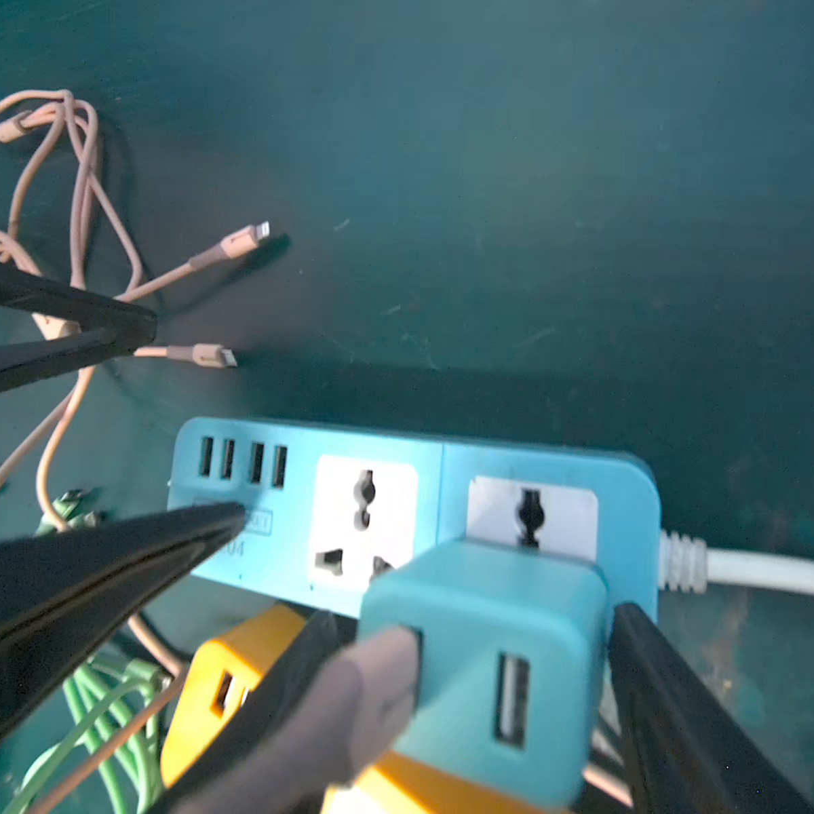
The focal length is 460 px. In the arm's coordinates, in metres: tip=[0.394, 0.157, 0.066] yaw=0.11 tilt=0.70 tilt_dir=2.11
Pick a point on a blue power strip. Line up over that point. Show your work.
Blue power strip: at (418, 452)
Going straight down, the gripper lands at: (467, 642)
Offset right in the image ≈ -0.022 m
Offset up in the image ≈ 0.037 m
Image right, in the arm's axes = (cos(yaw), sin(yaw)) = (cos(0.11), sin(0.11)) = (0.994, 0.110)
Image up, in the arm's axes = (-sin(yaw), cos(yaw)) = (-0.110, 0.994)
Move = offset right * image right + offset up * image up = -0.022 * (0.994, 0.110) + 0.037 * (-0.110, 0.994) = (-0.026, 0.034) m
Goal = tip + move = (0.394, 0.157) + (-0.026, 0.034) = (0.368, 0.191) m
Length of the move = sqrt((-0.026)^2 + 0.034^2) = 0.043 m
Lined up before moving (within 0.02 m)? 0.043 >= 0.02, so no
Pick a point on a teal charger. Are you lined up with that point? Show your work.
Teal charger: at (489, 648)
Going straight down, the gripper lands at: (467, 642)
Offset right in the image ≈ 0.009 m
Offset up in the image ≈ 0.004 m
Image right, in the arm's axes = (cos(yaw), sin(yaw)) = (cos(0.11), sin(0.11)) = (0.994, 0.110)
Image up, in the arm's axes = (-sin(yaw), cos(yaw)) = (-0.110, 0.994)
Move = offset right * image right + offset up * image up = 0.009 * (0.994, 0.110) + 0.004 * (-0.110, 0.994) = (0.009, 0.005) m
Goal = tip + move = (0.394, 0.157) + (0.009, 0.005) = (0.403, 0.162) m
Length of the move = sqrt(0.009^2 + 0.005^2) = 0.010 m
Lined up (within 0.02 m)? 0.010 < 0.02, so yes
